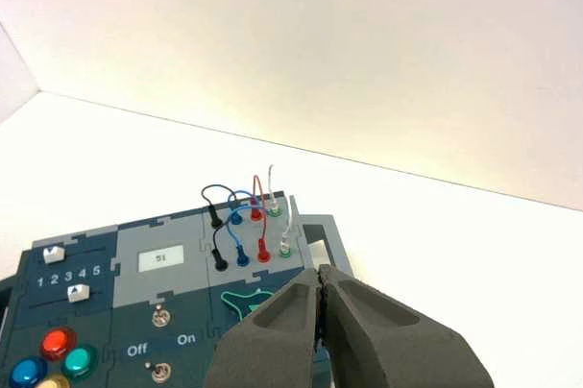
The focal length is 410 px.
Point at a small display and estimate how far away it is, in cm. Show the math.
Location: (159, 257)
Opposite edges: (138, 263), (184, 253)
Size in the image = √((184 − 138)² + (263 − 253)²) = 47 px
Actual size ≈ 5.0 cm
Depth = focal length × actual size / size in the image = 410 × 5.0 / 47 = 43.6 cm
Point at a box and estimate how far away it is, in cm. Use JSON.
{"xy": [180, 344], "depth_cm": 38.2}
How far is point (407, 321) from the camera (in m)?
0.092
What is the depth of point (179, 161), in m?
0.661
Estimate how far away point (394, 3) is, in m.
0.445
